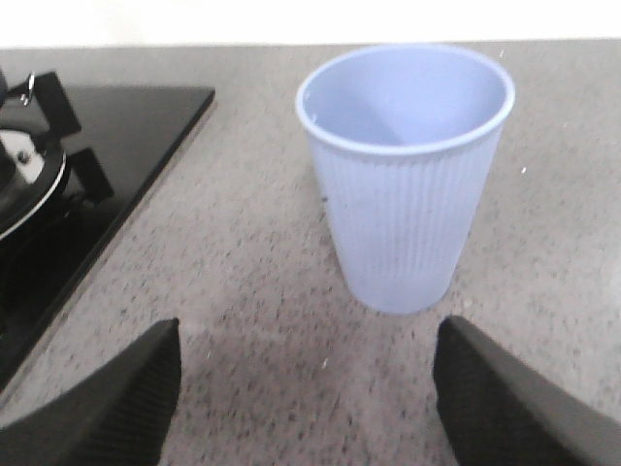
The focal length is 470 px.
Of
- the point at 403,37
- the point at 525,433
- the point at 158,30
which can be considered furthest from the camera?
the point at 158,30

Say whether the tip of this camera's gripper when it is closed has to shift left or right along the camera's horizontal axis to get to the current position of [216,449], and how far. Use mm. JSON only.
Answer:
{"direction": "left", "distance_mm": 41}

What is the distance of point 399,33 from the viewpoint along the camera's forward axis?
18.01 inches

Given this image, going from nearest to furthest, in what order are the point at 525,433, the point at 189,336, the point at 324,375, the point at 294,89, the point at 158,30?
the point at 525,433, the point at 324,375, the point at 189,336, the point at 294,89, the point at 158,30

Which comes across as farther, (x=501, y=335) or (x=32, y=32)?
(x=32, y=32)

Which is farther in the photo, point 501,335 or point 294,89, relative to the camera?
point 294,89

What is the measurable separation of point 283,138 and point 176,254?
0.436ft

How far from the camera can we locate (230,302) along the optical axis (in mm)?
255

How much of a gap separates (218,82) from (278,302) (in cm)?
27.5

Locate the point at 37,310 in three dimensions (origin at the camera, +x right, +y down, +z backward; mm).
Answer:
(-148, 47, -257)

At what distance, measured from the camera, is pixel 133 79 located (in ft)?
1.554

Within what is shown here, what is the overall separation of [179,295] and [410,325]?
0.126 meters

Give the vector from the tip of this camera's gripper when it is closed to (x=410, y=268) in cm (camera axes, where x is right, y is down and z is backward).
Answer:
(4.1, -1.2, -8.5)

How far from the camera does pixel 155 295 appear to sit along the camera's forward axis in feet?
0.866

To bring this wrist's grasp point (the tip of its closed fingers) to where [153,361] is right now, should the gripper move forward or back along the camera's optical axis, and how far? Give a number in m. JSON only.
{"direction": "back", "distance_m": 0.023}

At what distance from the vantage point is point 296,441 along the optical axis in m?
0.197

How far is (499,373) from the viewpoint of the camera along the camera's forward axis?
0.086 metres

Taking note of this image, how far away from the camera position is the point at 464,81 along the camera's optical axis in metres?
0.198

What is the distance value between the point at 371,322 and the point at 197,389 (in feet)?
0.287

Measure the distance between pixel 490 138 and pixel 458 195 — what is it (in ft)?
0.077

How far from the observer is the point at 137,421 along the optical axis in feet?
0.286

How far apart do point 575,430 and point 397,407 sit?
0.468 feet

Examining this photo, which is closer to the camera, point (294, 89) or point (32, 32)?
point (294, 89)

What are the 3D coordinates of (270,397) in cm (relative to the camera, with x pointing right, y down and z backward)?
(-2.0, 7.8, -21.2)

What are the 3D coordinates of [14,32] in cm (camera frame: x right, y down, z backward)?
(-34.9, -22.1, -55.7)

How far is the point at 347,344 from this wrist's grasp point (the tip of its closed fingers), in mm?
114

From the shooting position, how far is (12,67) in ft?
1.730
